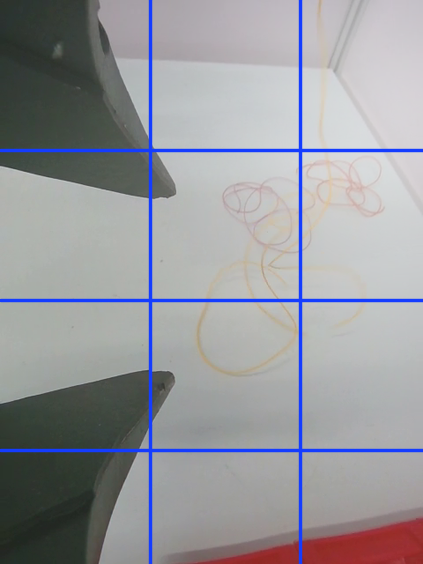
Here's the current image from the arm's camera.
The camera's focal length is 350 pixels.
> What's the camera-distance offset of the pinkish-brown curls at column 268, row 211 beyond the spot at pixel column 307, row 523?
227 mm
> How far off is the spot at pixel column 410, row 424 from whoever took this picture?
392 mm
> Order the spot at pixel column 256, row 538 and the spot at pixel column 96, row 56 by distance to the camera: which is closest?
The spot at pixel column 96, row 56
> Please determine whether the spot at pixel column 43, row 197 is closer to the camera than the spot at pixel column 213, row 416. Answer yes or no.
No
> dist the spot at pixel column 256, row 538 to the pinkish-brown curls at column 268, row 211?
430 mm
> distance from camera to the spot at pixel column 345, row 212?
575 mm
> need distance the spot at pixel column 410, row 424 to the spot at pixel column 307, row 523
166 mm
